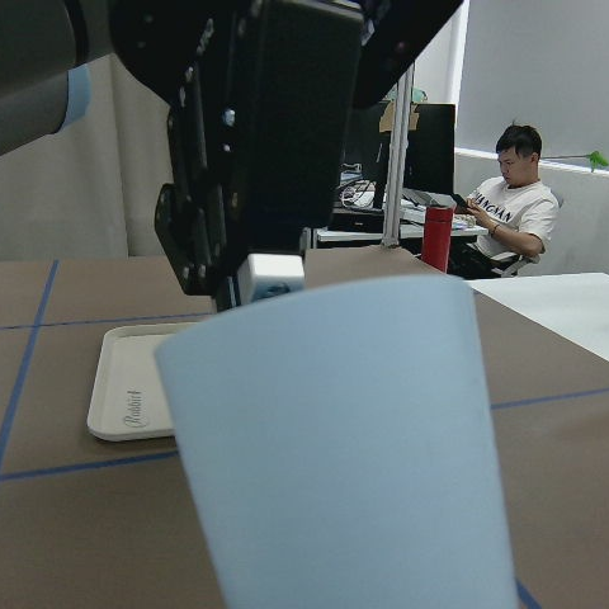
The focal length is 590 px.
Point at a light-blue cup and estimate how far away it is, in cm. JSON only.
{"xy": [334, 430], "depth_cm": 12.3}
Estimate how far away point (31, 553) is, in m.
0.460
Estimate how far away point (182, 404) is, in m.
0.141
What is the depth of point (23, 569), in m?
0.444
